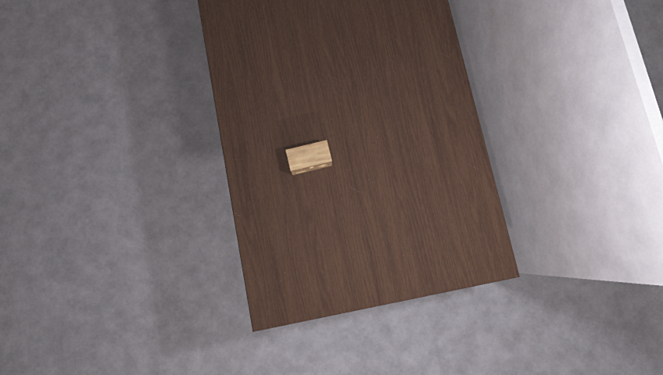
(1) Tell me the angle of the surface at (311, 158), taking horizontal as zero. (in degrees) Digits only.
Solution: 0
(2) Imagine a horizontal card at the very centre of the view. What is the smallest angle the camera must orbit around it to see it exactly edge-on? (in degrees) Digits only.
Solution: 81
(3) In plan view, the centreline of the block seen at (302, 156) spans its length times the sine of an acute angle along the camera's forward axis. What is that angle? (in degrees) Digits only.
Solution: 14
